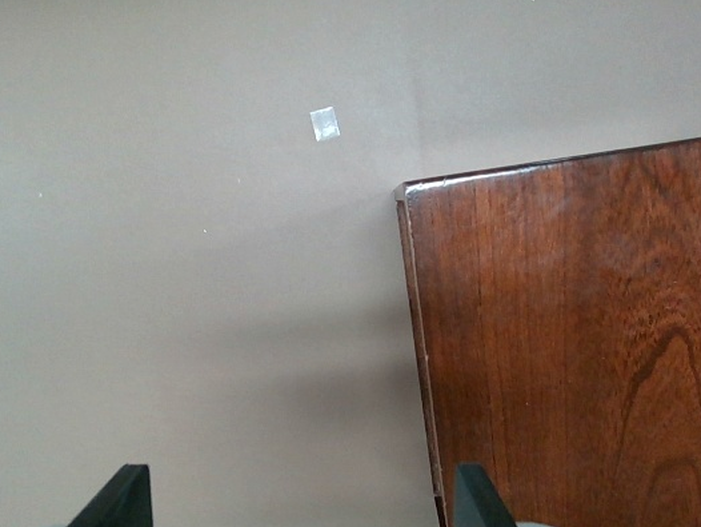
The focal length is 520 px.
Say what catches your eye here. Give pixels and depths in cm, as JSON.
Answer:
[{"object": "box", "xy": [585, 364], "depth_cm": 33.2}]

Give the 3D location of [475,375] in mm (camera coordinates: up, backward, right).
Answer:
(-73, -335, 81)

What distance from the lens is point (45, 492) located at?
1.918 ft

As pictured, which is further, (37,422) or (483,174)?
(37,422)

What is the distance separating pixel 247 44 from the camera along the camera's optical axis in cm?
52.2

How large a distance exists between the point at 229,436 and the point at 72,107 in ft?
1.282

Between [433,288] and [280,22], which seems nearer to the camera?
[433,288]

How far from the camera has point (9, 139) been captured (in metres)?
0.542

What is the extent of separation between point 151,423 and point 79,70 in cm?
38.6

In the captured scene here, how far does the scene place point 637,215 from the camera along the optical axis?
12.58 inches

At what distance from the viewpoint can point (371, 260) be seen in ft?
1.776

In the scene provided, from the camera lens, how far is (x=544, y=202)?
1.053 feet

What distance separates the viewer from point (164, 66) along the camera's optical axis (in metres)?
0.527

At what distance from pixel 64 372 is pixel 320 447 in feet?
0.991

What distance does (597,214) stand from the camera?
1.051 ft

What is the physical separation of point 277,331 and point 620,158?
14.35 inches

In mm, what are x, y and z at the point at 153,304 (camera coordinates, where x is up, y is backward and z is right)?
(-45, -556, -215)

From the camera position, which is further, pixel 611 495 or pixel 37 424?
pixel 37 424
